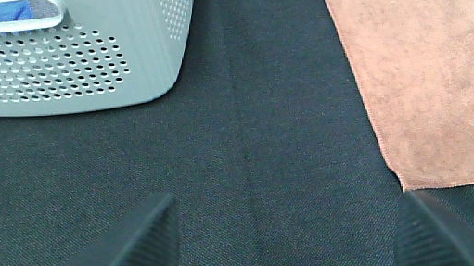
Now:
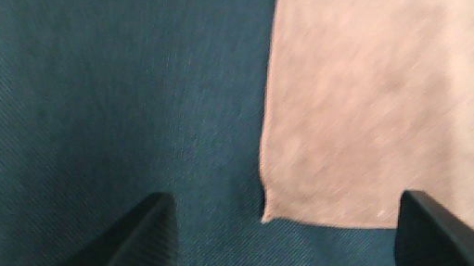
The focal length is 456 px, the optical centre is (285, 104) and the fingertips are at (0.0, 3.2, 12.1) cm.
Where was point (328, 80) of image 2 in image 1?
[411, 100]
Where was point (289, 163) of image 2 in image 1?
[408, 156]
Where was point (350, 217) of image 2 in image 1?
out of view
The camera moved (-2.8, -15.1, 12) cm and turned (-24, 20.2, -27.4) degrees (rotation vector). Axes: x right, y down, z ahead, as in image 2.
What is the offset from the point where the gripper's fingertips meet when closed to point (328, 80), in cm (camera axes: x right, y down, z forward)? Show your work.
Match in image 1: (411, 100)
Lens distortion: small
Corrected for the turn = (411, 100) rotated by (24, -20.2, 27.4) degrees = (289, -70)
Shift in y = -70 - 80 = -150 px
Pixels from centre = -70 - 104 = -174 px
Depth = (focal length * move down - pixels from centre * move ahead) / shift = (456 * (-15.1) - (-174) * 12) / (-150) = (-6885.6 - (-2088)) / (-150) = -4797.6 / (-150) = 32.0 cm
Right of the camera = (x - centre x) * depth / focal length = (328 - 285) * 32.0 / 456 = 3.0 cm
Down from the camera = (y - centre y) * depth / focal length = (80 - 104) * 32.0 / 456 = -1.7 cm
From the fingertips = (right, down, depth) - fingertips = (3.0, -1.7, 32.0) - (0.0, 3.2, 12.1) = (3.0, -4.9, 19.9) cm
Is that point where the fingertips would close? no
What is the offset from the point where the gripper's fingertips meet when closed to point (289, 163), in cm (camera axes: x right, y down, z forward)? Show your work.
Match in image 1: (408, 156)
Lens distortion: small
Corrected for the turn = (408, 156) rotated by (24, -20.2, 27.4) degrees = (258, -20)
Shift in y = -20 - 163 = -183 px
Pixels from centre = -20 - 104 = -124 px
Depth = (focal length * move down - pixels from centre * move ahead) / shift = (456 * (-15.1) - (-124) * 12) / (-183) = (-6885.6 - (-1488)) / (-183) = -5397.6 / (-183) = 29.5 cm
Right of the camera = (x - centre x) * depth / focal length = (289 - 285) * 29.5 / 456 = 0.3 cm
Down from the camera = (y - centre y) * depth / focal length = (163 - 104) * 29.5 / 456 = 3.8 cm
From the fingertips = (right, down, depth) - fingertips = (0.3, 3.8, 29.5) - (0.0, 3.2, 12.1) = (0.3, 0.6, 17.4) cm
Is that point where the fingertips would close? no
